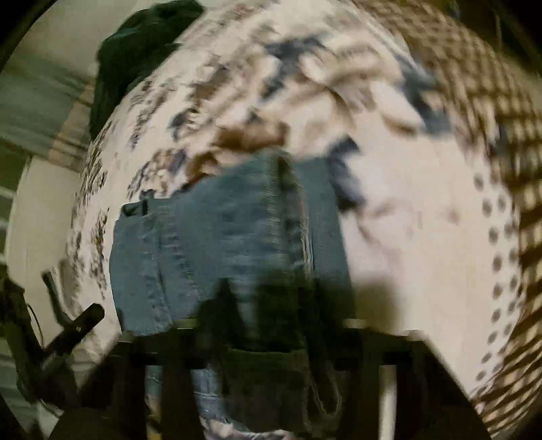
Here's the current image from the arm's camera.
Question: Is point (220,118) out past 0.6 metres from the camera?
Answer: no

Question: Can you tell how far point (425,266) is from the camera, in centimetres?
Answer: 13 centimetres

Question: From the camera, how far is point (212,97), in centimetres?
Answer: 29 centimetres

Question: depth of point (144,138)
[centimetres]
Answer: 42 centimetres

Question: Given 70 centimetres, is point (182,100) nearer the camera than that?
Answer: yes

